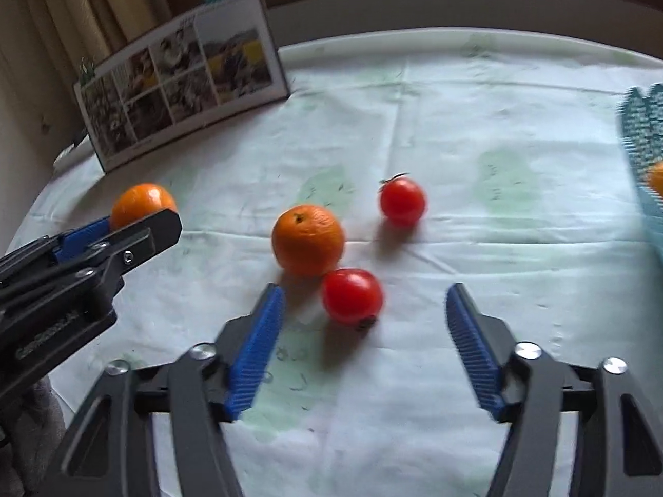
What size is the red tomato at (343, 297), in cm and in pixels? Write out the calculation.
True span ≈ 2.8 cm
Opposite edges: (322, 303), (381, 289)
Span in pixels = sqrt((381 - 322)^2 + (303 - 289)^2) = 61 px
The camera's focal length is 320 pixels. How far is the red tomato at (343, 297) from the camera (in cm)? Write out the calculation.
Distance from the camera = focal length * true span / span in pixels = 320 * 2.8 / 61 = 14.7 cm
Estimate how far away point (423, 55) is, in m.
0.335
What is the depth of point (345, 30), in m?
0.618
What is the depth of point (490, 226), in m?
0.170
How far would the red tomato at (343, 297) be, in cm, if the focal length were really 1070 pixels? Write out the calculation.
Distance from the camera = focal length * true span / span in pixels = 1070 * 2.8 / 61 = 49.1 cm
